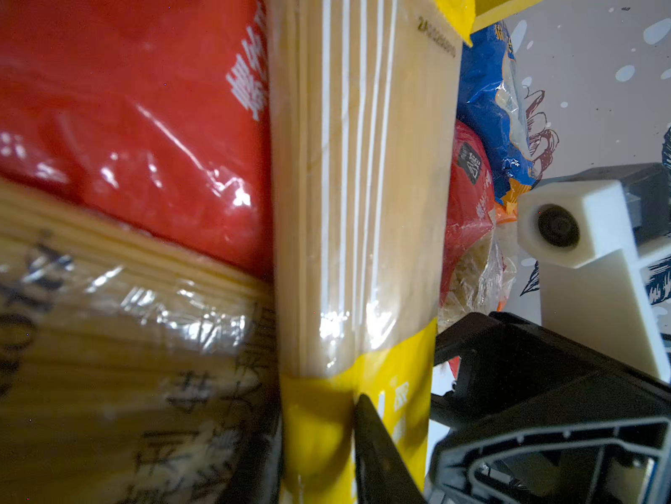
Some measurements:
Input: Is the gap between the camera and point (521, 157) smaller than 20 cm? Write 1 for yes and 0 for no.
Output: 0
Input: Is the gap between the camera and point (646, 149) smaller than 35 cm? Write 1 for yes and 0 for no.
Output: 0
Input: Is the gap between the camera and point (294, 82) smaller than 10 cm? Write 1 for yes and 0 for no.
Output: 1
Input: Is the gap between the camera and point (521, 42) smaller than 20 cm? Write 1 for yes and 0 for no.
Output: 0
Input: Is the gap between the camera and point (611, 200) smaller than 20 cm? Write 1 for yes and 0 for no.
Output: 1
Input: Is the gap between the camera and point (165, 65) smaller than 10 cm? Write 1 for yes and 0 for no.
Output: 1
